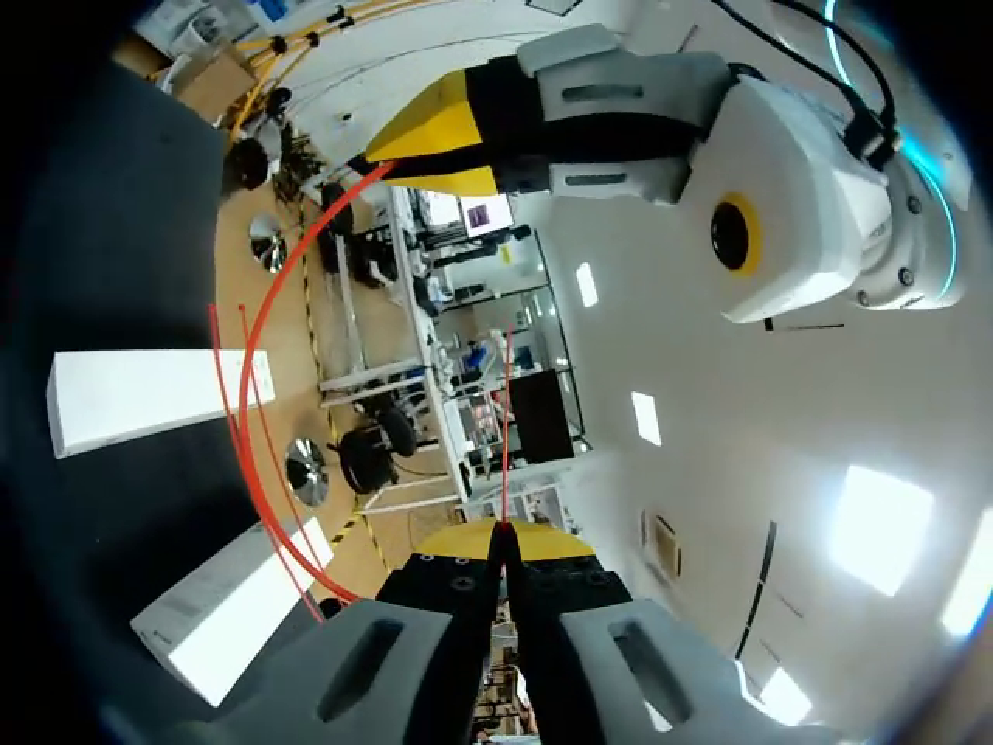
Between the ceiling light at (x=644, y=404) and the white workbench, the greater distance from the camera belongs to the ceiling light.
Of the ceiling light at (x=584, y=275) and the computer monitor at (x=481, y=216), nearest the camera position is the computer monitor.
